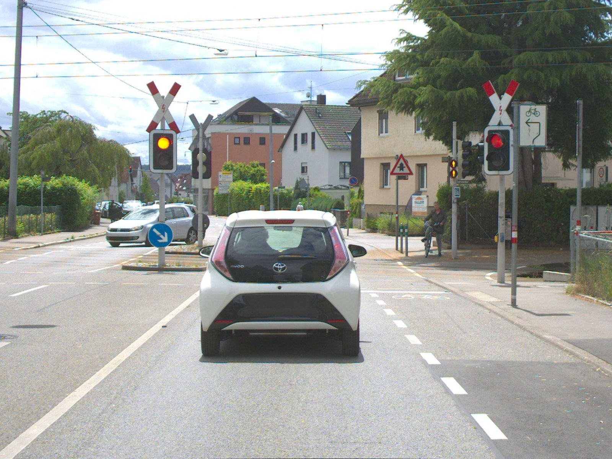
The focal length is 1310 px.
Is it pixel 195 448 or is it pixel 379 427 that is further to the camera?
pixel 379 427

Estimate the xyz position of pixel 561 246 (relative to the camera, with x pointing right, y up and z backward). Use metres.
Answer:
(8.00, -0.54, -40.94)

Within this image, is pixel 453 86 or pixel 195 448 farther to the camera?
pixel 453 86

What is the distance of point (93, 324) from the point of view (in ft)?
55.1

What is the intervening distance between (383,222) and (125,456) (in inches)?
2358

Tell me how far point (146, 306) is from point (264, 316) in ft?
24.3

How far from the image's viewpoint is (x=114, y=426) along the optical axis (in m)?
9.09

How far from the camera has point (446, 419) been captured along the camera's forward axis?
9406mm

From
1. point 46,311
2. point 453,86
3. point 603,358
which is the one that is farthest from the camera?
point 453,86

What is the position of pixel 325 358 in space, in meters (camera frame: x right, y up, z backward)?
(0.19, -1.28, -13.06)

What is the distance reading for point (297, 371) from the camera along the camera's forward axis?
12.2 m

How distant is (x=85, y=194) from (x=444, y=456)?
6204 cm

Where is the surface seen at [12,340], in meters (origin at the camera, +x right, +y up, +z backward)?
(-3.29, -1.24, -14.71)

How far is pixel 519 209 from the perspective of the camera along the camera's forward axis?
41.4 metres

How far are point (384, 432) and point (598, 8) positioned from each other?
1232 inches

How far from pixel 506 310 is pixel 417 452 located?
11.4 metres

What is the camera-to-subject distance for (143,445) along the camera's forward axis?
8.39 m

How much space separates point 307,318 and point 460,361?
5.40ft

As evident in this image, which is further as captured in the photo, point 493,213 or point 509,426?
point 493,213

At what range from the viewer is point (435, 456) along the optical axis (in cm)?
802

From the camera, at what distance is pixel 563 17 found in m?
38.0

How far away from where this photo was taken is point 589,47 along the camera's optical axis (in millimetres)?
40116

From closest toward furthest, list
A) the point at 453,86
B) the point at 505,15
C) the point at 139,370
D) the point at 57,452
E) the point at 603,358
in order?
the point at 57,452 < the point at 139,370 < the point at 603,358 < the point at 453,86 < the point at 505,15
